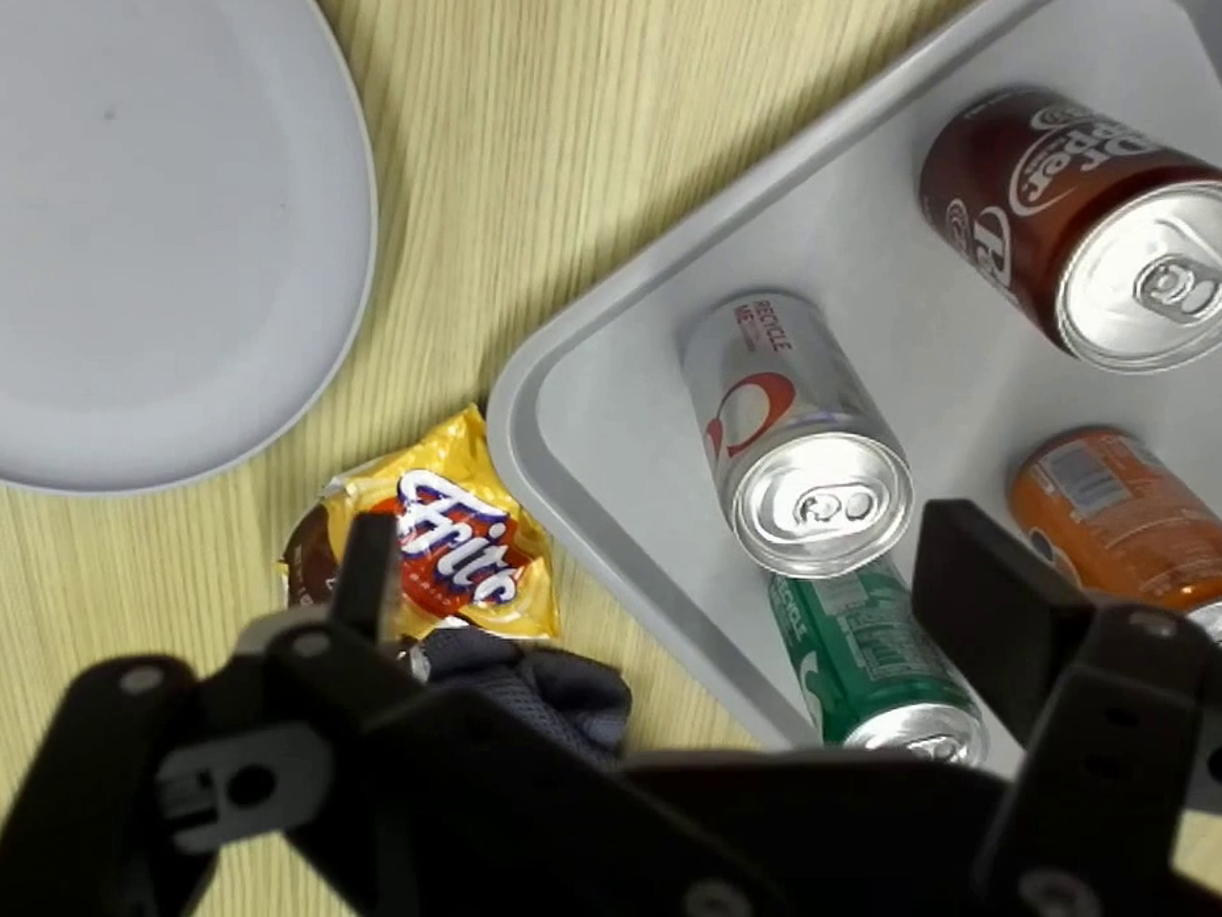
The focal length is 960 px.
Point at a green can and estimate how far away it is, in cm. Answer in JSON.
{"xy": [887, 697], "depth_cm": 30.3}
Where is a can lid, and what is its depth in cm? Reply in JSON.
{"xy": [1168, 279], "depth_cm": 25.1}
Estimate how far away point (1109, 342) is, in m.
0.262
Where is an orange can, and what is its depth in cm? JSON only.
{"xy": [1121, 526], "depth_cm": 35.0}
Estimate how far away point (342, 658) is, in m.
0.113
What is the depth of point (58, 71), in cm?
34.1
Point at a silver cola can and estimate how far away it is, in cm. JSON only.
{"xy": [800, 444], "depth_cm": 27.6}
